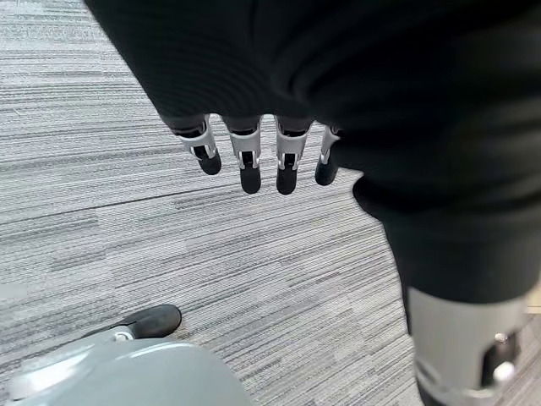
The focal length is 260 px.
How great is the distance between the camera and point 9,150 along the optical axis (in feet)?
1.52

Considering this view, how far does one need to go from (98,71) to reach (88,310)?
1.528 feet

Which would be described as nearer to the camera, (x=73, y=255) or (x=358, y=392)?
(x=73, y=255)

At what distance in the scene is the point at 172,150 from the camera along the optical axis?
0.57 metres

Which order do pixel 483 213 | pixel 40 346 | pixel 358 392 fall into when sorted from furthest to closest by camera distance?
pixel 358 392 > pixel 40 346 > pixel 483 213

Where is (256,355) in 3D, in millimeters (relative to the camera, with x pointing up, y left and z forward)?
(-280, 41, 542)

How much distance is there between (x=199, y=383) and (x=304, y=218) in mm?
487

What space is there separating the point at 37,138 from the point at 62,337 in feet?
1.17

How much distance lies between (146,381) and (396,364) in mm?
691

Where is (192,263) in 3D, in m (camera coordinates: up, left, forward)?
(-0.092, 0.172, 0.540)

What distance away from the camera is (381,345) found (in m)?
0.67

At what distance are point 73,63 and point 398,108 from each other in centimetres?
69.9

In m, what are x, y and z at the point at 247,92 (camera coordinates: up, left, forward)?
(0.035, 0.008, 0.074)

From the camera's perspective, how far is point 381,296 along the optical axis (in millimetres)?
702

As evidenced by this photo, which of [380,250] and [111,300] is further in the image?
[380,250]

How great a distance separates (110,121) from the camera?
1.737 ft

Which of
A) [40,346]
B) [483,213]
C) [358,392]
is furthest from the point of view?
[358,392]

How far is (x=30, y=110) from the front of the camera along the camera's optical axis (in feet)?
1.59

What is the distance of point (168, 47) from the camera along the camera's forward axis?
0.06 m

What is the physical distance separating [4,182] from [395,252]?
634 mm

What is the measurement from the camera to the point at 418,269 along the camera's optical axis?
0.06 m

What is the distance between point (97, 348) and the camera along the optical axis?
0.21 metres

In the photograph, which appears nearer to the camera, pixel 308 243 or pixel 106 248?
pixel 106 248
